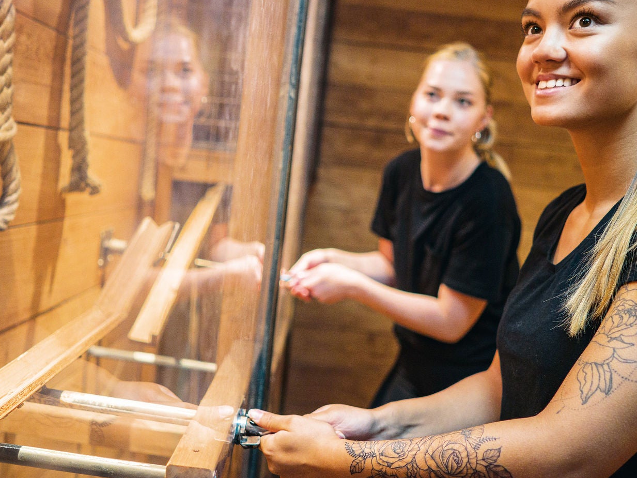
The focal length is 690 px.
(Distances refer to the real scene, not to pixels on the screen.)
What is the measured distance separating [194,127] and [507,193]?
2.65ft

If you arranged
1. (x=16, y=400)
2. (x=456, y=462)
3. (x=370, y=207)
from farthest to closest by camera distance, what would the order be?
1. (x=370, y=207)
2. (x=456, y=462)
3. (x=16, y=400)

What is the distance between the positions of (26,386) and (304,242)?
7.32ft

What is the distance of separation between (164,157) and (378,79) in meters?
1.98

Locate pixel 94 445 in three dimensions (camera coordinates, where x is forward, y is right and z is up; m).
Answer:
(0.73, -0.24, -0.22)

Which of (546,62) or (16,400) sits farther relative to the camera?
(546,62)

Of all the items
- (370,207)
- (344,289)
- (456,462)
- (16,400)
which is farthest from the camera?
(370,207)

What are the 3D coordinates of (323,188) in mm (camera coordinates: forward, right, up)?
(2761, 20, 203)

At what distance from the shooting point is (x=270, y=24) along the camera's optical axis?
0.73 meters

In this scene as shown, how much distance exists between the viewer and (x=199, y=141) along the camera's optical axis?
2.40 ft

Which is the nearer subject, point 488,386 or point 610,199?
point 610,199

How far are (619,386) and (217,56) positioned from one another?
0.50 metres

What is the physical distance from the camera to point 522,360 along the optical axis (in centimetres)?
78

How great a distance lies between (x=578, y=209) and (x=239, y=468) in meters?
0.53

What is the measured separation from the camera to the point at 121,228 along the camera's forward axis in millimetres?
1272

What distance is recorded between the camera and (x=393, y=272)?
5.21ft

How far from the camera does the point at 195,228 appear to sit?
0.72 m

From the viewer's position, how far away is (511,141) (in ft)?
8.94

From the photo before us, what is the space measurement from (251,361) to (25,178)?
1.82ft

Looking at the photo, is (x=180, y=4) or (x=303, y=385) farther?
(x=303, y=385)

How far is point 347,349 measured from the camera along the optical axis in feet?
9.16

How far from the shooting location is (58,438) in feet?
2.27

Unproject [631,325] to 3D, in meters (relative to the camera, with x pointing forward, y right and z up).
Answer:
(0.65, 0.29, -0.08)
